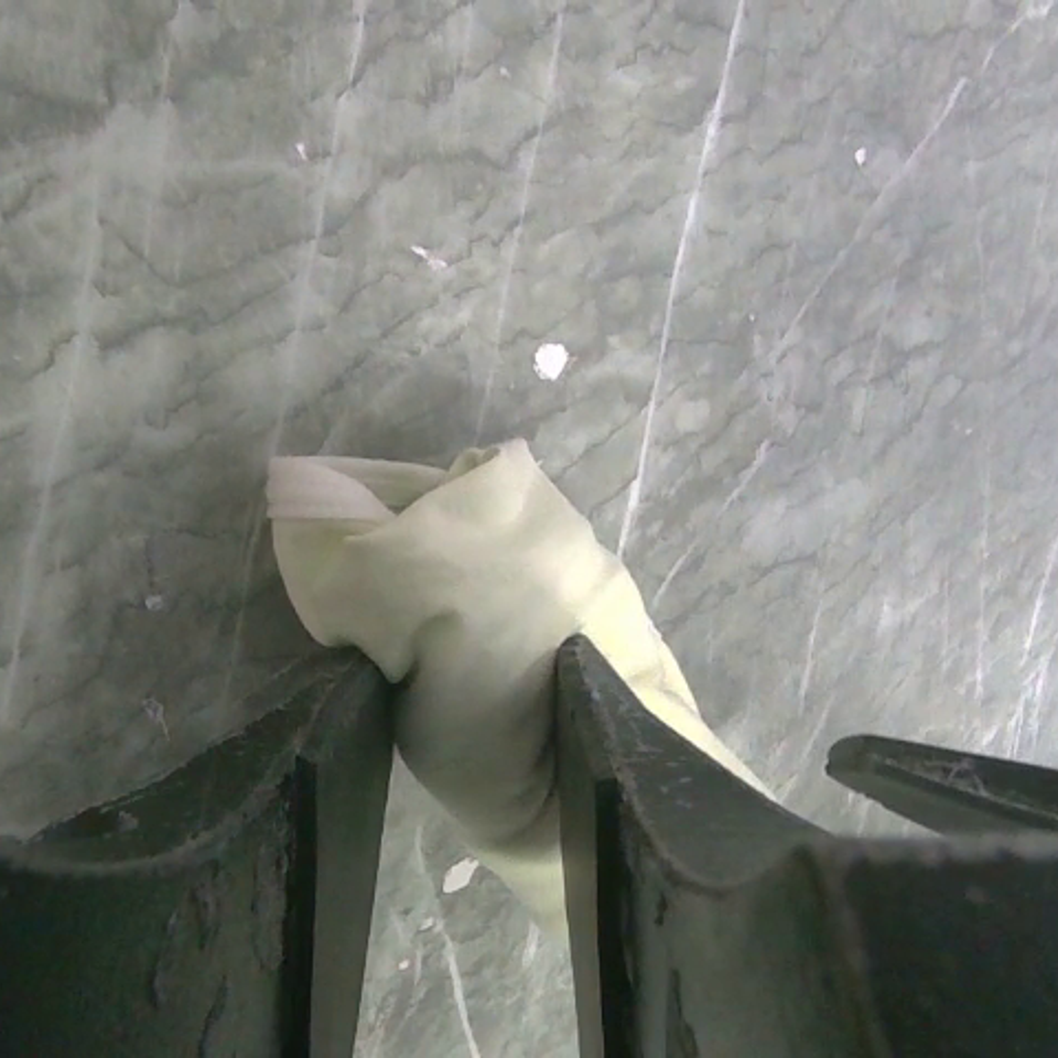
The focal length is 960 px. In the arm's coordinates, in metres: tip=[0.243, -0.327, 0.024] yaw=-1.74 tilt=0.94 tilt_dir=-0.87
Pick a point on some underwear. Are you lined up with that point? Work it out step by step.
Underwear: at (450, 585)
Going straight down, the gripper lands at: (426, 627)
Gap right in the image ≈ -0.017 m (measured parallel to the ground, though from here the point appears right of the landing spot)
Gap up in the image ≈ 0.016 m
Image right, in the arm's axes = (cos(yaw), sin(yaw)) = (cos(-1.74), sin(-1.74)) = (-0.168, -0.986)
Image up, in the arm's axes = (-sin(yaw), cos(yaw)) = (0.986, -0.168)
Move = gap right · image right + gap up · image up = -0.017 · (-0.168, -0.986) + 0.016 · (0.986, -0.168) = (0.019, 0.014) m
New position = tip + move = (0.243, -0.327) + (0.019, 0.014) = (0.262, -0.313) m
Length of the move = √(0.019² + 0.014²) = 0.024 m
Lined up (within 0.02 m)? 0.024 ≥ 0.02, so no
